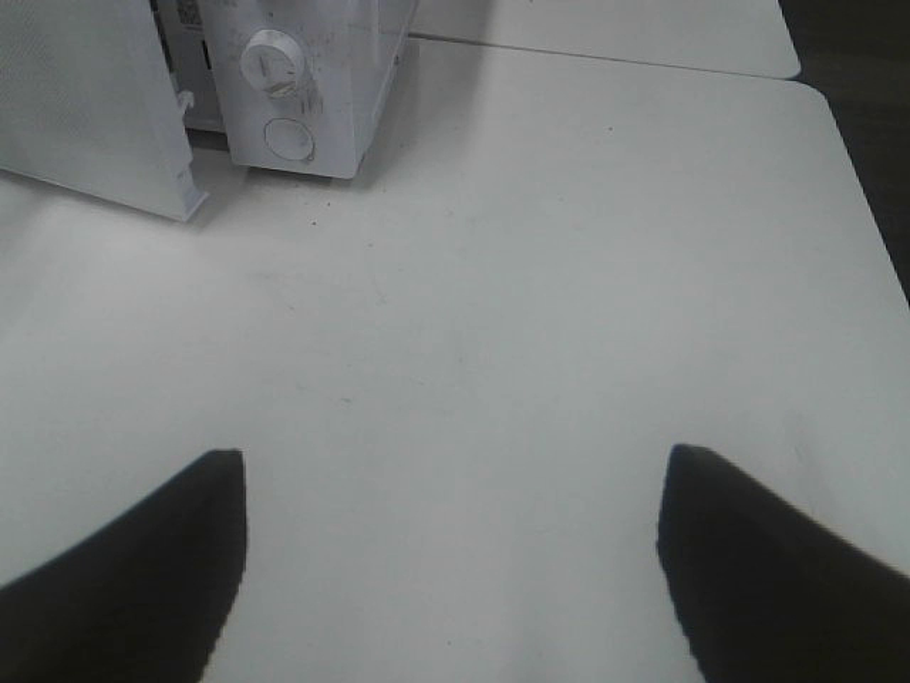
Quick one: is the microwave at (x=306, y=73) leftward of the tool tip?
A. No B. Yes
B. Yes
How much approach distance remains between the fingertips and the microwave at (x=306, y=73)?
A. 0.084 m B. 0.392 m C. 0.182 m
B. 0.392 m
